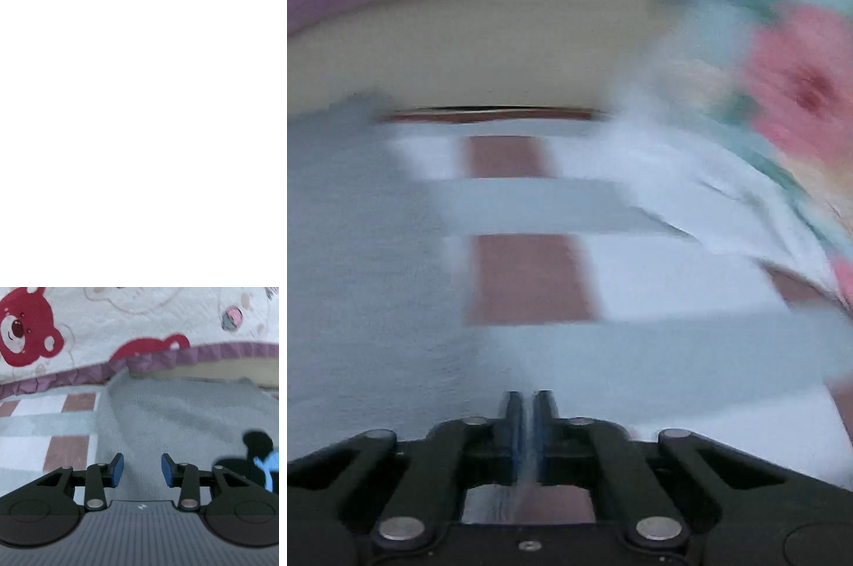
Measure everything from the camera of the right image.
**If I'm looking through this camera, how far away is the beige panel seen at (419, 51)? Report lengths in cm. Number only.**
32.0

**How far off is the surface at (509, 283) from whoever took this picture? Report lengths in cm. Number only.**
24.6

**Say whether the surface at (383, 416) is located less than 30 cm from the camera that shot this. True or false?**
true

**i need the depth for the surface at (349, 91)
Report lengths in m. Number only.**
0.327

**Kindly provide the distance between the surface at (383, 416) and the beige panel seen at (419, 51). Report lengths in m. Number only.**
0.301

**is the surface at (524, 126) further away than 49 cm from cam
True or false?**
false

